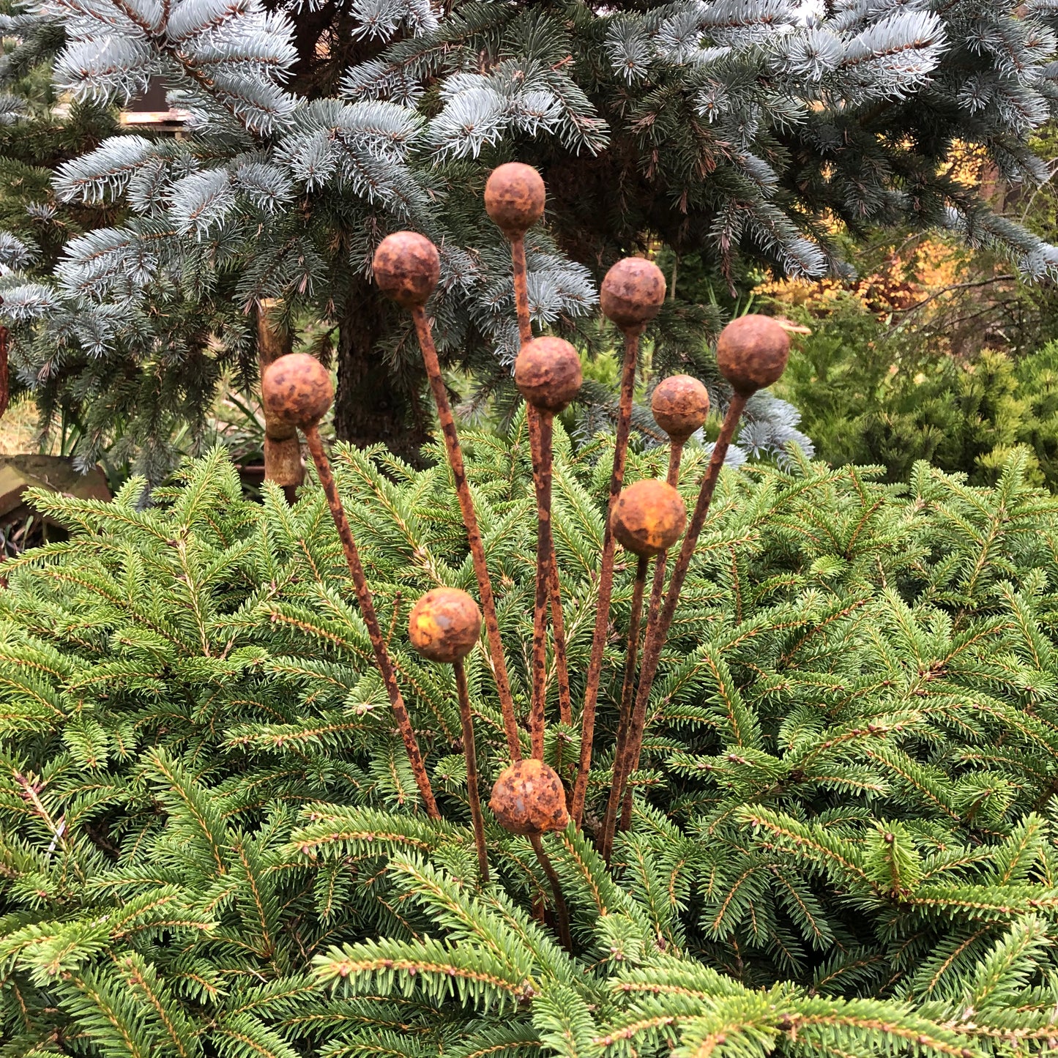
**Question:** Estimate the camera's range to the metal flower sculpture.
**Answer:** About 745 mm

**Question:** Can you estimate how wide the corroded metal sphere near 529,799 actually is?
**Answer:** About 50 mm

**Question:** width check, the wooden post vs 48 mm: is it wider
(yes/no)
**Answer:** Yes

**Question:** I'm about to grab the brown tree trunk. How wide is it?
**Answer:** About 184 mm

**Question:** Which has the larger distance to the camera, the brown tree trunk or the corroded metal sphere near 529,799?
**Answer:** The brown tree trunk

